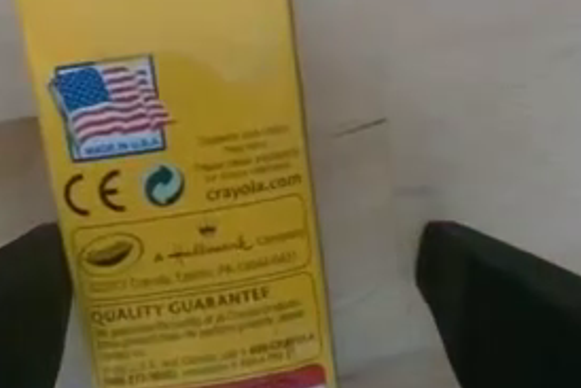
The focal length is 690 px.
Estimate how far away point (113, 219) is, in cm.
9.4
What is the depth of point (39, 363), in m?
0.088
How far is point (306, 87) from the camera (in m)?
0.094
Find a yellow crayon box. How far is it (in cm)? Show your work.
Location: (189, 242)
Edge pixels: (67, 250), (315, 221)
Span in the image = sqrt((315 - 67)**2 + (250 - 221)**2) = 250 px
Real span ~ 3.4 cm
Distance from the camera = focal length * real span / span in the image = 690 * 3.4 / 250 = 9.4 cm
